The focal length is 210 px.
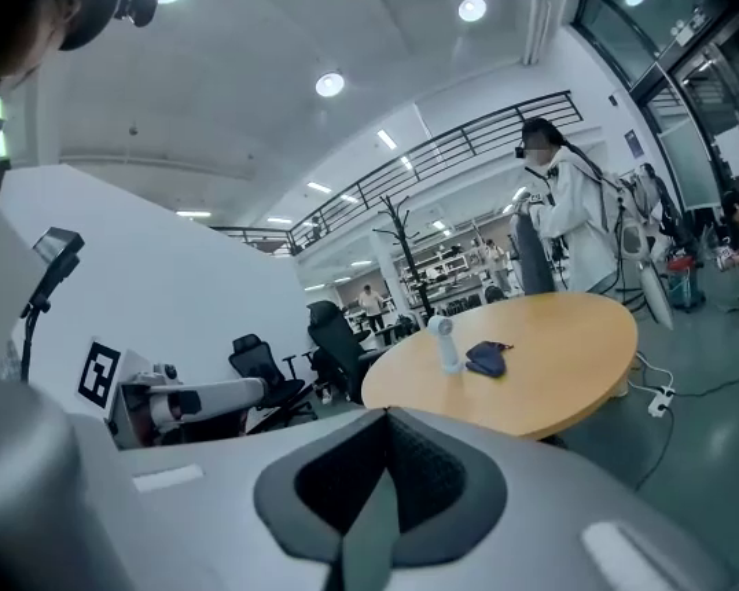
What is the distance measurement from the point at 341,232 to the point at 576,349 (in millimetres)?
4568

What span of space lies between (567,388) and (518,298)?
785 mm

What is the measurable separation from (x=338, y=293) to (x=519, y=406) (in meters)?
6.144

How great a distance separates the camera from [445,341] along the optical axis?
543 mm

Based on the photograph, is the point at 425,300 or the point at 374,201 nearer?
the point at 425,300

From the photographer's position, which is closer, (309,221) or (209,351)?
(209,351)

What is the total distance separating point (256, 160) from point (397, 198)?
11.338ft

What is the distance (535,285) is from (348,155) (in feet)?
18.177

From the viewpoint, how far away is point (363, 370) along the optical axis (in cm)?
116.4

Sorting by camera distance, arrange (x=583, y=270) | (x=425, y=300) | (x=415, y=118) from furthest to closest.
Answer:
(x=415, y=118) → (x=425, y=300) → (x=583, y=270)

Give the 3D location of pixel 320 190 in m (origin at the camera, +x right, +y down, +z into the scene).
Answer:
(-1.478, -3.121, 5.845)

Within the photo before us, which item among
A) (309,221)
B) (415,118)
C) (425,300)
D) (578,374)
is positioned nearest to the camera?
(578,374)

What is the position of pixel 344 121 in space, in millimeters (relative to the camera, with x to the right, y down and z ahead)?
(-619, -3742, 3796)

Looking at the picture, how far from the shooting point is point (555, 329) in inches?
18.53

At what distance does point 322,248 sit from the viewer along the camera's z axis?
4.953 metres

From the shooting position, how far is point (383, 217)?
4.063 m

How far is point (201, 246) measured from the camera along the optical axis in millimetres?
2176

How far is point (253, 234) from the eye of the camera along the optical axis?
15.561 feet

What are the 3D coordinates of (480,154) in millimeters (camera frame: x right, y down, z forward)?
(1831, -2463, 2913)

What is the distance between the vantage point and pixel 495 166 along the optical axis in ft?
9.528

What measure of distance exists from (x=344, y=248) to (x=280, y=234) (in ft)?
6.977

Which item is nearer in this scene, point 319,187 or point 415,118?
point 415,118

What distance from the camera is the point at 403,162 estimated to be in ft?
13.340
